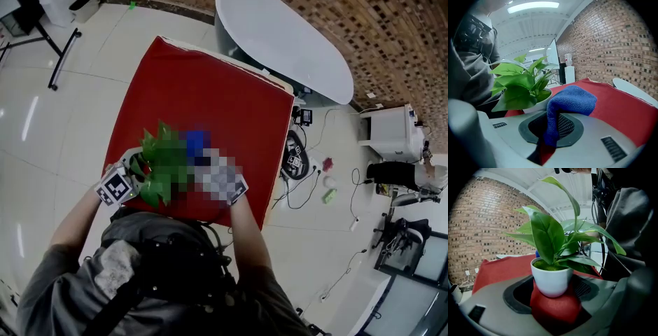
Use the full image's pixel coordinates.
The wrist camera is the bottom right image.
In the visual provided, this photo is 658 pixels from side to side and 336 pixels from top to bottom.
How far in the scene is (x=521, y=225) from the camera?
1.231m

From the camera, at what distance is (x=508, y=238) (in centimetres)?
98.5

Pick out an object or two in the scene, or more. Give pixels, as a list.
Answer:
- white flower pot (551, 281)
- leafy green plant (549, 236)
